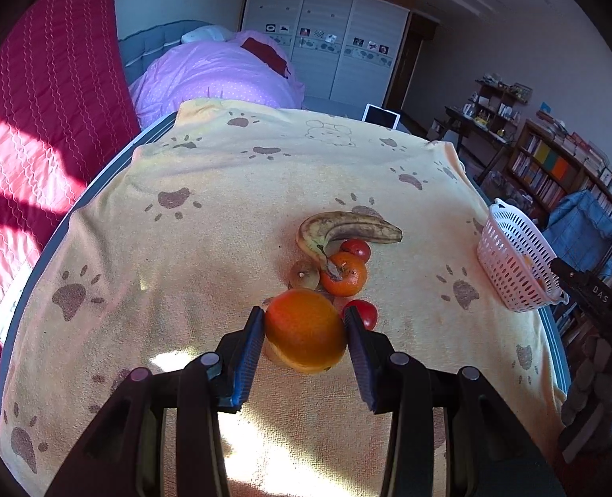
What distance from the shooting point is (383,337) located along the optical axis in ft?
0.296

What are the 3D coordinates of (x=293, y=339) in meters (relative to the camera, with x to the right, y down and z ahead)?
(-0.005, 0.040, 0.103)

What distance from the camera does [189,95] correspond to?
82.2 cm

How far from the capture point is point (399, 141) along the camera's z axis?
19.77 inches

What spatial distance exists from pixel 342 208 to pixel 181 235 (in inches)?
7.49

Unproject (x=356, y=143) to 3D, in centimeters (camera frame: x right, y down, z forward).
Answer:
(10.0, -20.8, 44.5)

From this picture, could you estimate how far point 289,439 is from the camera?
0.125 meters

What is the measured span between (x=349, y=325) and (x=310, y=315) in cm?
1.9

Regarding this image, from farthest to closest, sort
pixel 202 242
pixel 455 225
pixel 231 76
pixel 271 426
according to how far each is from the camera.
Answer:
pixel 231 76 → pixel 455 225 → pixel 202 242 → pixel 271 426

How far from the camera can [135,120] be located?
76.9cm

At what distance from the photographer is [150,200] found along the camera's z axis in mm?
248

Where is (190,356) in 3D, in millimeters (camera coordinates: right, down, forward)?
(-83, 78, 150)

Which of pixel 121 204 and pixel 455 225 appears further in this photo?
pixel 455 225

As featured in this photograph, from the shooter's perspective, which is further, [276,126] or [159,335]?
[276,126]

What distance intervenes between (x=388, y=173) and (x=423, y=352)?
28.6cm

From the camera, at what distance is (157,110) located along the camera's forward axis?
2.924ft

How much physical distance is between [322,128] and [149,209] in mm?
367

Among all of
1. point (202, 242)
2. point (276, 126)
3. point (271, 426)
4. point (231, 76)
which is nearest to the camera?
point (271, 426)

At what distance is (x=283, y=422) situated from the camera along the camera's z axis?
0.438 ft

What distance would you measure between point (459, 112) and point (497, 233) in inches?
119.30

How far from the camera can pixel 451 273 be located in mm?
262

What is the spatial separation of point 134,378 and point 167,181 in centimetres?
28.0
